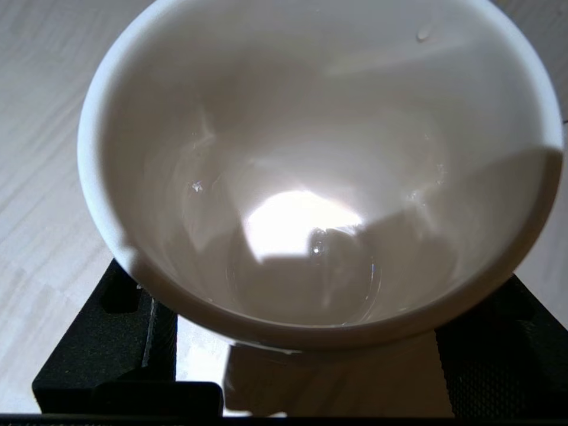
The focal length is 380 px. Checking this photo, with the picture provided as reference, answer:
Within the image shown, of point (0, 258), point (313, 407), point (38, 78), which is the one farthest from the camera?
point (38, 78)

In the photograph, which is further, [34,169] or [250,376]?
[34,169]

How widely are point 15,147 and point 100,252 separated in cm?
10.2

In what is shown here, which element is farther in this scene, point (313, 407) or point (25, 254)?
point (25, 254)

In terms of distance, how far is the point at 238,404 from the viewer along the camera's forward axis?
200 mm

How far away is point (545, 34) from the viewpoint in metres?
0.17

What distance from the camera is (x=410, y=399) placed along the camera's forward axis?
19.5 centimetres

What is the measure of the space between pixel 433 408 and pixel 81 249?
21.6cm

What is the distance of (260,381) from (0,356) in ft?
0.49

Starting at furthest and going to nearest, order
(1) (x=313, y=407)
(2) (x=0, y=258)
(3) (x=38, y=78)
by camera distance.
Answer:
1. (3) (x=38, y=78)
2. (2) (x=0, y=258)
3. (1) (x=313, y=407)

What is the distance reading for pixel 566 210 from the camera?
0.702 feet

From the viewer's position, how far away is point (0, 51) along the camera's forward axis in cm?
27.6

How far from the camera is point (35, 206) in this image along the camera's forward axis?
24.0cm

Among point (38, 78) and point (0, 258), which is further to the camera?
point (38, 78)

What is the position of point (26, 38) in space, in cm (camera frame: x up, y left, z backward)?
(13.1, 19.2, -27.9)

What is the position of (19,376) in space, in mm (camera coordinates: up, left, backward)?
(-92, 150, -209)

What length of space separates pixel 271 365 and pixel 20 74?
0.877 feet

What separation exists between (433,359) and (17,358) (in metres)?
0.23

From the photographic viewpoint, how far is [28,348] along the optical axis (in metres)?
0.21

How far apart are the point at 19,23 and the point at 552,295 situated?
39.8 centimetres

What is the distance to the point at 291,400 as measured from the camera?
0.20 metres

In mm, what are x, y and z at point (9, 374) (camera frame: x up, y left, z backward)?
(-92, 156, -210)

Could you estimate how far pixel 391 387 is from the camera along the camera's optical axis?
19.7 cm
